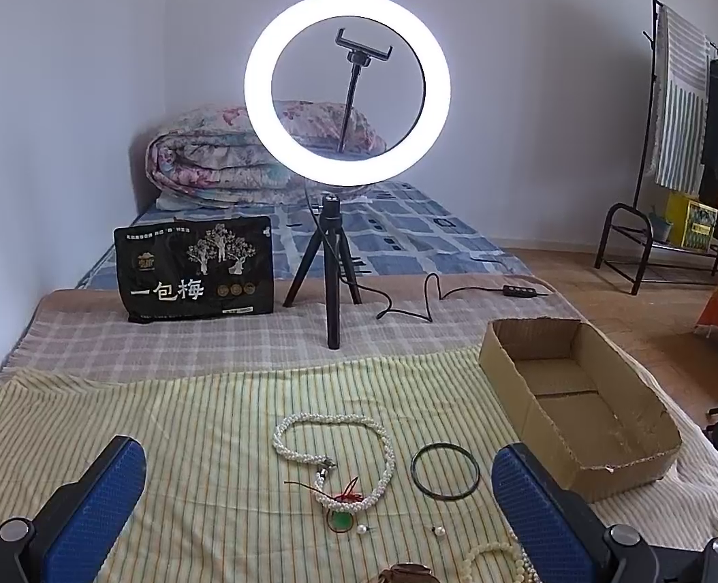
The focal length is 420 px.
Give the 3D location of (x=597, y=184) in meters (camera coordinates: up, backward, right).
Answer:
(0.604, -1.992, 1.320)

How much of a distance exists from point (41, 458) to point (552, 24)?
2.318 metres

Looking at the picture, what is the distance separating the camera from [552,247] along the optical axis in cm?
212.1

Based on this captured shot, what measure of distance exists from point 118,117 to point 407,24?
2.872 ft

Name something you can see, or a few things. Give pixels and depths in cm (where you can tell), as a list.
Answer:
- white pearl necklace [332, 459]
- striped cloth [191, 576]: 24.5 cm
- tripod [346, 90]
- dark bangle [446, 469]
- black bag [195, 278]: 57.4 cm
- cream bead bracelet [493, 573]

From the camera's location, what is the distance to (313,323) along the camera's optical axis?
61.0 cm

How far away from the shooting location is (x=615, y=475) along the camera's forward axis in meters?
0.303

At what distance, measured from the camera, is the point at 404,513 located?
1.067 feet

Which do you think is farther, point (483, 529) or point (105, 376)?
point (105, 376)

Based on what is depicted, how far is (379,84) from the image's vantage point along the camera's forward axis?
1.614 metres

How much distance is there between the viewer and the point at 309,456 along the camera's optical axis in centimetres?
36.7

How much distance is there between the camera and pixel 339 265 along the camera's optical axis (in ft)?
1.863

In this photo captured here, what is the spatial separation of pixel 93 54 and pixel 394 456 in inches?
39.60

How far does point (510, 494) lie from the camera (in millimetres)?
93

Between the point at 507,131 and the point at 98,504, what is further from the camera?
the point at 507,131

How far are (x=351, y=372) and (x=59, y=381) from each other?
0.367 metres

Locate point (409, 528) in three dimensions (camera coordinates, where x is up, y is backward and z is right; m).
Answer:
(-0.196, -0.310, 0.047)

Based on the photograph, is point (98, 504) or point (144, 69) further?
point (144, 69)
